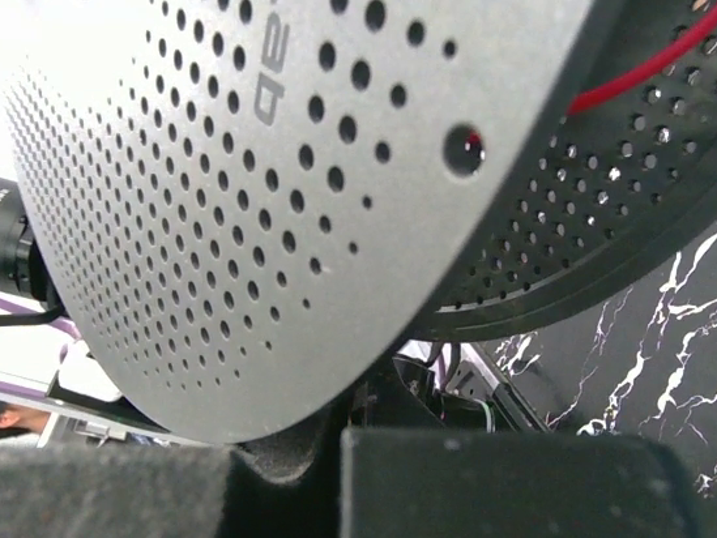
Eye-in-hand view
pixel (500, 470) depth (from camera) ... 0.032 metres.
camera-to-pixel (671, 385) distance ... 0.339 metres.
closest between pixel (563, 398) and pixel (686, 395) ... Pixel (686, 395).
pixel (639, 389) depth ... 0.361 metres.
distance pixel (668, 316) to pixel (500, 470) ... 0.384 metres.
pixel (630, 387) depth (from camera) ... 0.370 metres.
